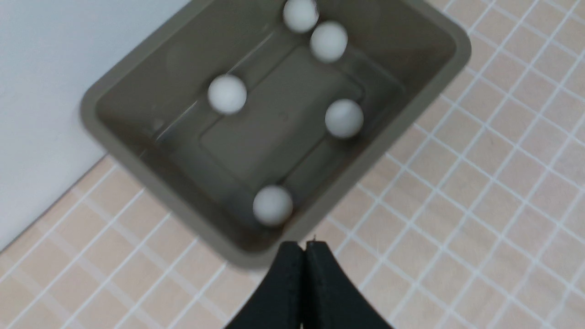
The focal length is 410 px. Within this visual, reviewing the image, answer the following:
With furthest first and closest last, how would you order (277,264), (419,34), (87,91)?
(419,34)
(87,91)
(277,264)

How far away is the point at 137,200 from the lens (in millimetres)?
430

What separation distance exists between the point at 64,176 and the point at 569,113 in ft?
1.762

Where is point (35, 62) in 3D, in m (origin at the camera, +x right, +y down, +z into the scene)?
(-0.186, -0.077, 0.297)

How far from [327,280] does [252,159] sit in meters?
0.354

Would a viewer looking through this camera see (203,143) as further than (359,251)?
Yes

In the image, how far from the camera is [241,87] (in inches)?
16.79

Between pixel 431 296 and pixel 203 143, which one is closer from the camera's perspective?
pixel 431 296

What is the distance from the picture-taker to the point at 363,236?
417mm

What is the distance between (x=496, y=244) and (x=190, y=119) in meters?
0.343

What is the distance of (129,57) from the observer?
0.362m

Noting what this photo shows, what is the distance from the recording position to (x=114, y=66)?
1.174ft

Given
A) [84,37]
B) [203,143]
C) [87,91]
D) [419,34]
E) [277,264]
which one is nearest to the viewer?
[277,264]

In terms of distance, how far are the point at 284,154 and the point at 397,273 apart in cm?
16.7

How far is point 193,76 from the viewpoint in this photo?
1.415 ft

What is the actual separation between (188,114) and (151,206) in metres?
0.107

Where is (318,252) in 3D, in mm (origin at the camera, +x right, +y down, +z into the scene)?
(6, 21, 107)

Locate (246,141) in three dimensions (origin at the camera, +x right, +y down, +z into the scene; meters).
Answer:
(-0.052, -0.030, 0.445)

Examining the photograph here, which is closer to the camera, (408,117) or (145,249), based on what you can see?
(408,117)

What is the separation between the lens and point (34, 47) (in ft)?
0.944

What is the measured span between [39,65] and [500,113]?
44.1cm

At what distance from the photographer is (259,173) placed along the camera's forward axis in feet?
1.429

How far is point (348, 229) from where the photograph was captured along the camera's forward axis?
0.420 m
